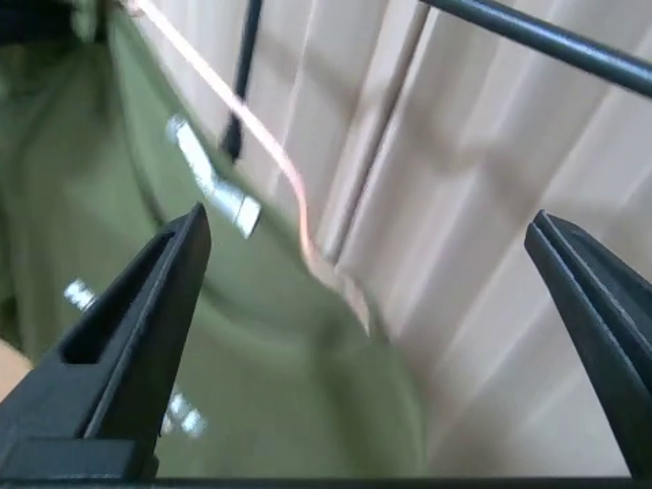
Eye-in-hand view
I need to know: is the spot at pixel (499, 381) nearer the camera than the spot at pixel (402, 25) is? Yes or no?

No

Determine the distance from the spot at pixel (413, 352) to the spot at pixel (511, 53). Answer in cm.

My estimate is 54.5 cm.

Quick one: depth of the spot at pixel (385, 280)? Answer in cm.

I'd estimate 81.8 cm.

